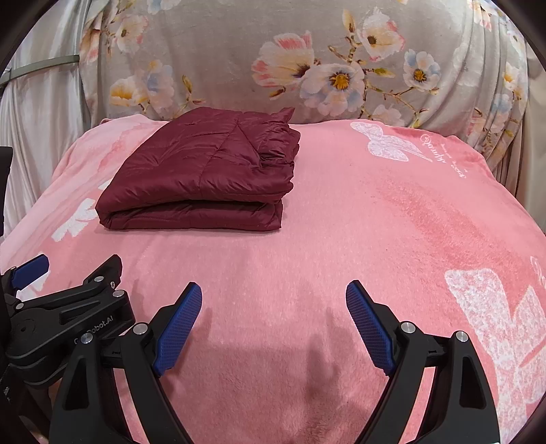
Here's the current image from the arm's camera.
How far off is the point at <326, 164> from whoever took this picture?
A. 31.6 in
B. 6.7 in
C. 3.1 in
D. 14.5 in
D. 14.5 in
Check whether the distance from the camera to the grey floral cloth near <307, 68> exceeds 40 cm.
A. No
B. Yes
B. Yes
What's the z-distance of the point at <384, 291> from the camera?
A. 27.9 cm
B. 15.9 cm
B. 15.9 cm
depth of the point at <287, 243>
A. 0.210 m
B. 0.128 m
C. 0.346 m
A. 0.210 m
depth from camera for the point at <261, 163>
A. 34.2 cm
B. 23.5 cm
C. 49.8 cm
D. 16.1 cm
B. 23.5 cm
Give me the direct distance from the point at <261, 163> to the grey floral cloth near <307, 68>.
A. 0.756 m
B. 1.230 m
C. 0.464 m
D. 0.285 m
C. 0.464 m
